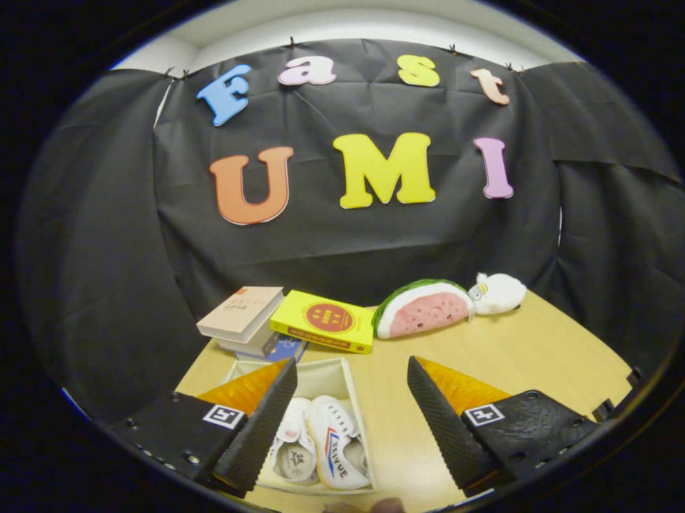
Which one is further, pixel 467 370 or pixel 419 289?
pixel 419 289

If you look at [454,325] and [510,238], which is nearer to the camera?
[454,325]

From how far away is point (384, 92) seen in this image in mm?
624

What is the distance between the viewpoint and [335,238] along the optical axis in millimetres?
778

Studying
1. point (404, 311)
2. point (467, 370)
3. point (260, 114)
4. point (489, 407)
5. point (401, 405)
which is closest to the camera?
point (489, 407)

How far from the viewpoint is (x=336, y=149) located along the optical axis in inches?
27.61

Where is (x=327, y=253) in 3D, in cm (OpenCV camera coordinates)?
(-5.3, -1.3, 78.6)

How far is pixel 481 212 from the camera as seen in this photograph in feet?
2.473

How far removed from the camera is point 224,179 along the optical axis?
0.714 metres

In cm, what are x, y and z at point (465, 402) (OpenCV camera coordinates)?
(5.7, 8.0, 7.5)

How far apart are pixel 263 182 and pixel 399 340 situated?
71.8cm

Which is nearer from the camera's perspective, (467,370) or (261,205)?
(467,370)

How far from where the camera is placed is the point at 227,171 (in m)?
0.707

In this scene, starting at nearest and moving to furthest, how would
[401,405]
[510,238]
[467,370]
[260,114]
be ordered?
1. [401,405]
2. [467,370]
3. [260,114]
4. [510,238]

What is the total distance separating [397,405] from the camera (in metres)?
0.345

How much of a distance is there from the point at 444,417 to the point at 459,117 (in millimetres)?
1008

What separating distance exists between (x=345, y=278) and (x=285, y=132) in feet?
2.106

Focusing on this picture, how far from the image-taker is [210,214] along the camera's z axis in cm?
74.3

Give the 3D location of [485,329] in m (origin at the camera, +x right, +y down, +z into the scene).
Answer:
(0.397, 0.235, 0.521)

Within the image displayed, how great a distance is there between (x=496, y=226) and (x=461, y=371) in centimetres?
69.1

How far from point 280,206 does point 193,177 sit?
15.78 inches

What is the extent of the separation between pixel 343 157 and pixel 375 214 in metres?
0.252

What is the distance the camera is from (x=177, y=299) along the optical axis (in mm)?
763
